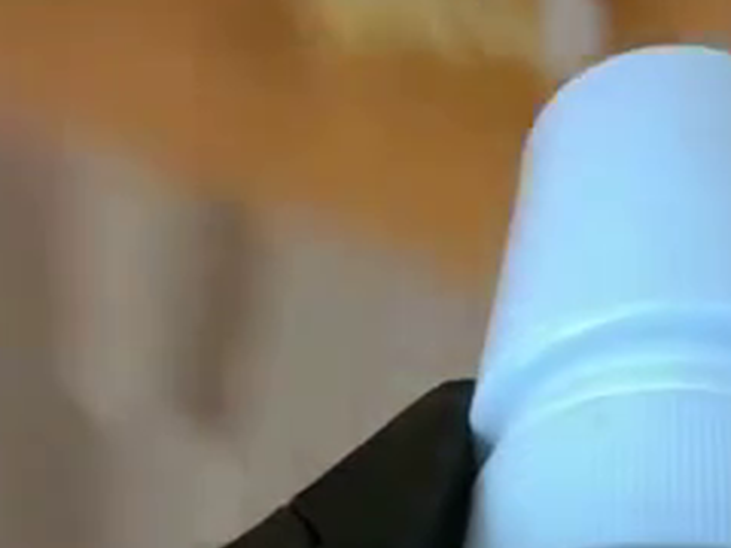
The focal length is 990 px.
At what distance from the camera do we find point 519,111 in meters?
0.23

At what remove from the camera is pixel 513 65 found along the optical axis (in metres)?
0.23

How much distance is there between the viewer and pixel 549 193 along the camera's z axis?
10.4 centimetres

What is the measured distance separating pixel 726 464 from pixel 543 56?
6.58 inches

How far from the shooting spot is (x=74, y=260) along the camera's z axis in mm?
267

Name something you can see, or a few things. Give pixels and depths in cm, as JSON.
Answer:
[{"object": "white pill bottle", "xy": [671, 324], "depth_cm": 8.2}]

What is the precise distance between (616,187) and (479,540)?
0.04 meters

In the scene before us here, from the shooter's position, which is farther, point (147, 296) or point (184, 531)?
point (184, 531)

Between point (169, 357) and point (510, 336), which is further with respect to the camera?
point (169, 357)

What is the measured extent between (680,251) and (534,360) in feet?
0.06

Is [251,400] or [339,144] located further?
[251,400]

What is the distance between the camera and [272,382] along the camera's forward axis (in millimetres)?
271

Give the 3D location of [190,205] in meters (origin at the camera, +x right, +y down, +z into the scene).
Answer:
(-0.041, -0.017, 0.256)

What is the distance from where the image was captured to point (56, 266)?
0.27 metres

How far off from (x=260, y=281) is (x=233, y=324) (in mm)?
15

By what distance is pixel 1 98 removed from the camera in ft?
0.83

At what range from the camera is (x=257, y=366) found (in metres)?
0.27

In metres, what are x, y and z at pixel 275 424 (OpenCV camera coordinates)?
(-0.022, 0.040, 0.276)
